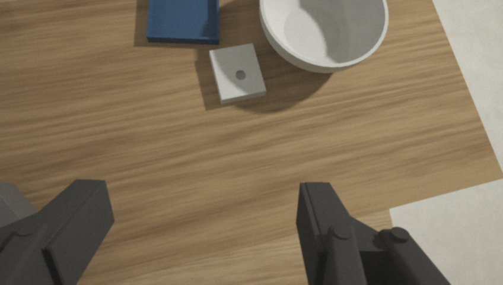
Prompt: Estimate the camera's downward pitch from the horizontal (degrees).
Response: 75 deg

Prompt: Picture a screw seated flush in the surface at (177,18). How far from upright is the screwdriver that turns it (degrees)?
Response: 0 deg

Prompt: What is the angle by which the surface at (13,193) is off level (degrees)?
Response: 90 deg

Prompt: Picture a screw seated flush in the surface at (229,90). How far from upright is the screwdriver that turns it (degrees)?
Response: 0 deg

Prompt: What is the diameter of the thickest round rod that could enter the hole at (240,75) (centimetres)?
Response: 1.2 centimetres

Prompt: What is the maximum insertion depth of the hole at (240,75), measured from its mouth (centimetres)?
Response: 0.7 centimetres

